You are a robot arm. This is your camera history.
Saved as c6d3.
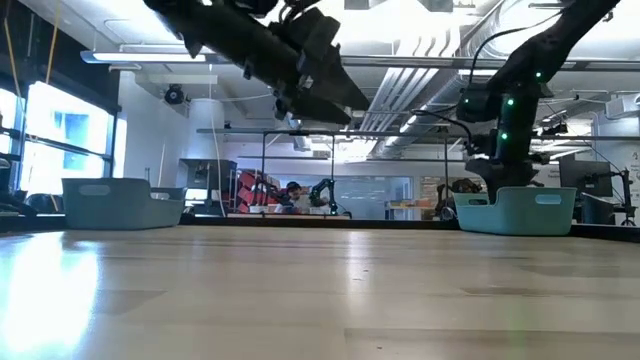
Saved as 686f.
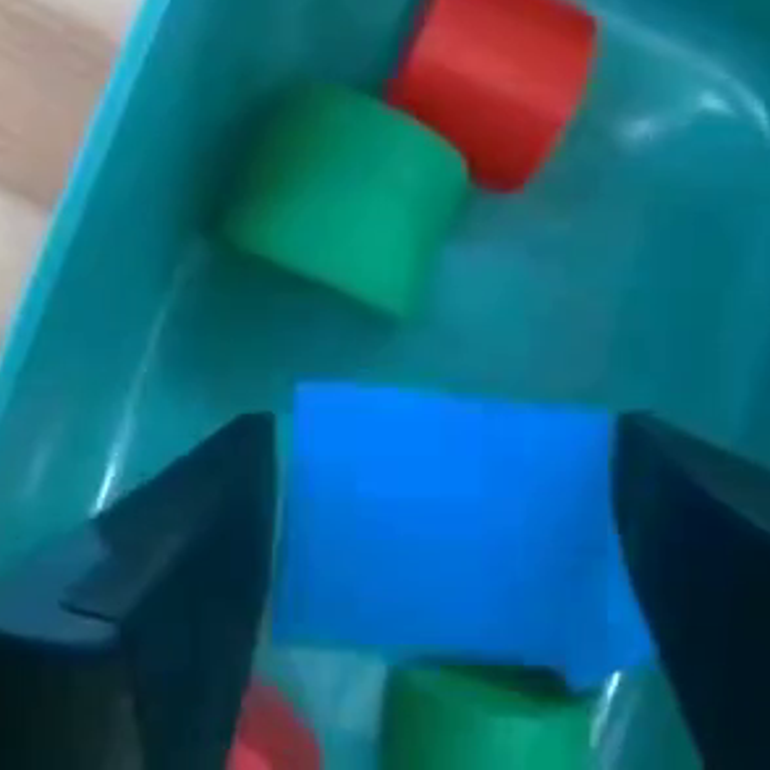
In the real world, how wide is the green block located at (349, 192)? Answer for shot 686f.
0.035 meters

